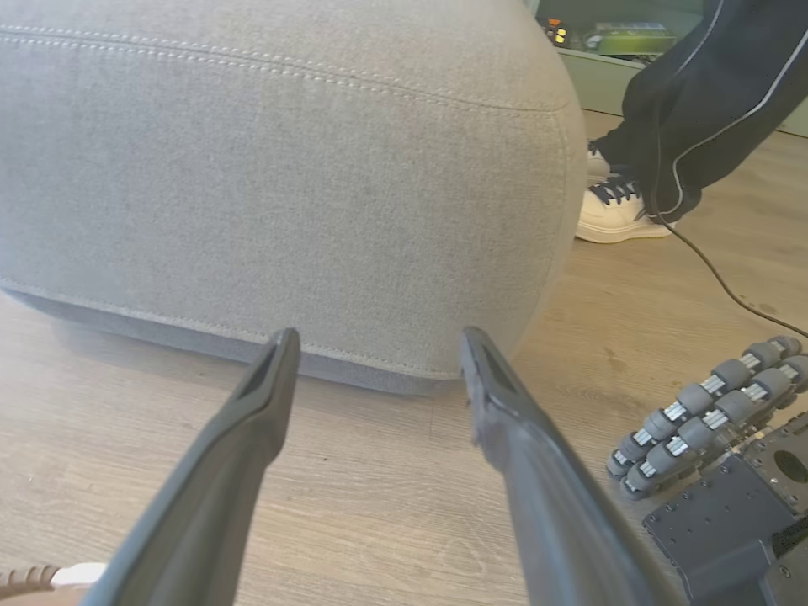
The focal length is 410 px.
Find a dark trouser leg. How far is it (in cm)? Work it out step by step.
Position in the image: (713, 93)
Edge pixels: (705, 39), (784, 117)
Size in pixels = sqrt((784 - 705)^2 + (117 - 39)^2) = 111 px
Physical size: about 16.4 cm
Distance = focal length * physical size / size in pixels = 410 * 16.4 / 111 = 60.6 cm
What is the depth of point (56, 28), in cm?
25.3
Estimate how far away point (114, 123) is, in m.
0.261
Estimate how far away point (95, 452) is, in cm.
38.4
